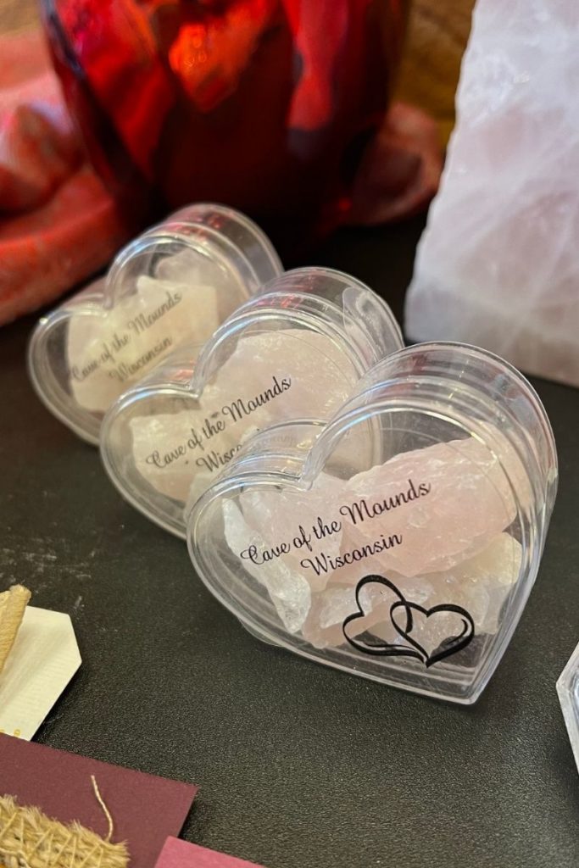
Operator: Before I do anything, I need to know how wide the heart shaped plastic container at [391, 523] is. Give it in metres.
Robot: approx. 0.063 metres
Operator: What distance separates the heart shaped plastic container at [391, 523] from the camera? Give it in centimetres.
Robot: approx. 20.0 centimetres
